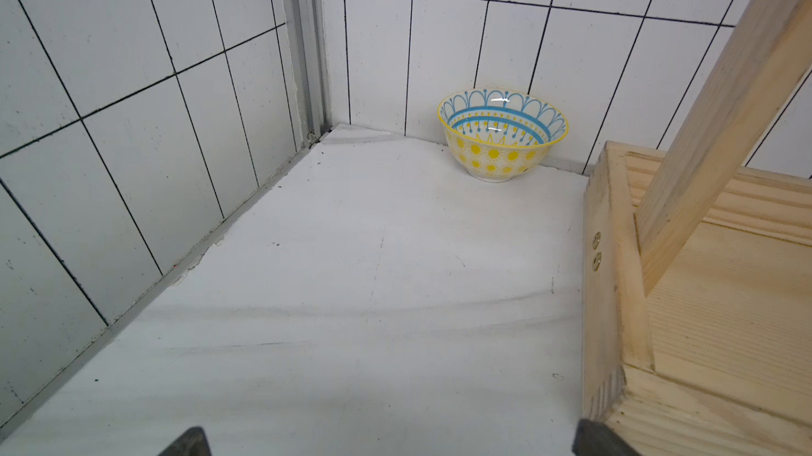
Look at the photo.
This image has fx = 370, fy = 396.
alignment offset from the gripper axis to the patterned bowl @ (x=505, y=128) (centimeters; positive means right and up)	(+12.0, +0.7)
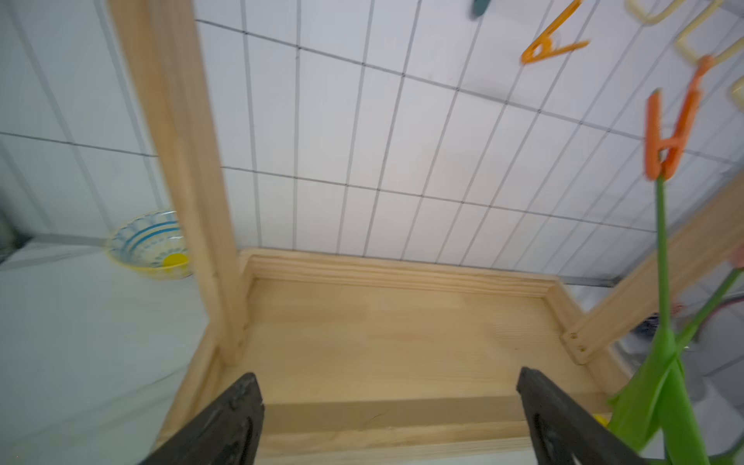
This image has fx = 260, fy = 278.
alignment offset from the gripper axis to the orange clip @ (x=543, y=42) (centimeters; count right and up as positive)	(+19.5, +13.9)
